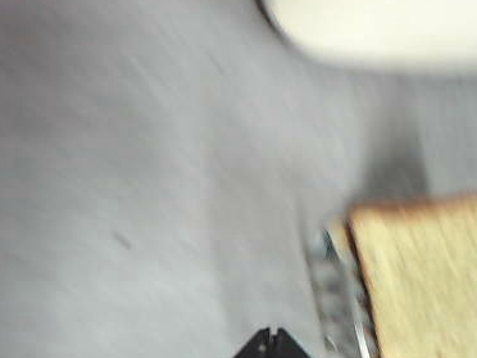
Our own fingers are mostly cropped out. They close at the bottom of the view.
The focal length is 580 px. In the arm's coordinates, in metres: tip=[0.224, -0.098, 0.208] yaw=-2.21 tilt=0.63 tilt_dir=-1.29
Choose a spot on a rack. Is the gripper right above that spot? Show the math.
Rack: pixel (346, 312)
Spot straight below the gripper: (122, 326)
Offset right in the picture: about 0.139 m
Offset up in the picture: about 0.006 m
Picture right, in the arm's axes = (cos(yaw), sin(yaw)) = (cos(-2.21), sin(-2.21)) = (-0.597, -0.803)
Picture up, in the arm's axes = (-sin(yaw), cos(yaw)) = (0.803, -0.597)
Move = offset right * picture right + offset up * picture up = 0.139 * (-0.597, -0.803) + 0.006 * (0.803, -0.597) = (-0.078, -0.115) m
Target = tip + move = (0.224, -0.098) + (-0.078, -0.115) = (0.146, -0.213) m
Length of the move = sqrt((-0.078)^2 + (-0.115)^2) = 0.139 m
Lined up (within 0.02 m)? 0.139 >= 0.02, so no
